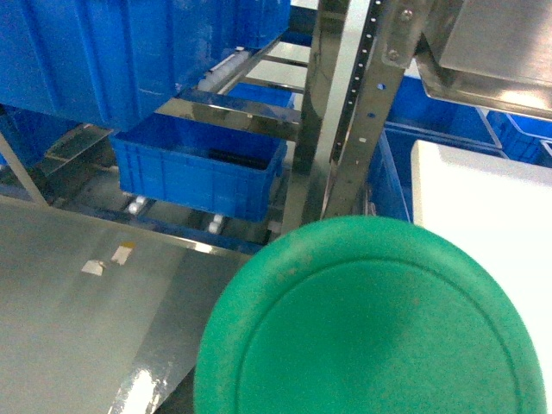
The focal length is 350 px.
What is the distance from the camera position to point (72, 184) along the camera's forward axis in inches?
39.87

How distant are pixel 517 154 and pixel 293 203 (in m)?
0.90

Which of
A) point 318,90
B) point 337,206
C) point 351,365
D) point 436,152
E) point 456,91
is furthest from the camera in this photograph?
point 337,206

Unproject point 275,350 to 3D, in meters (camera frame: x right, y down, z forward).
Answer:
(-0.002, 0.035, 0.089)

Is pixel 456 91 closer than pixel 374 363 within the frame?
No

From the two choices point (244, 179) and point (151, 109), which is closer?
point (151, 109)

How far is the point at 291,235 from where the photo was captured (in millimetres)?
94

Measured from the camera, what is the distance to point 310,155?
608mm

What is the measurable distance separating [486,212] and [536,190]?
90 millimetres

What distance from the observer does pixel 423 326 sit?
0.09 metres

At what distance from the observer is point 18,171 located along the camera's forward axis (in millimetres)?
828

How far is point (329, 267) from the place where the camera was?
8.9cm

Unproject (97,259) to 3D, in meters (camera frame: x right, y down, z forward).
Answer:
(-0.624, 0.152, 1.160)

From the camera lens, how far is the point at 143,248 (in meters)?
1.21

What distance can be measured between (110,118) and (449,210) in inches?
16.66

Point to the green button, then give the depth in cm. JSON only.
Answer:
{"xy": [371, 320], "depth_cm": 9.1}

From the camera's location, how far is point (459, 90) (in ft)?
1.23

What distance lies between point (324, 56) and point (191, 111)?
9.44 inches
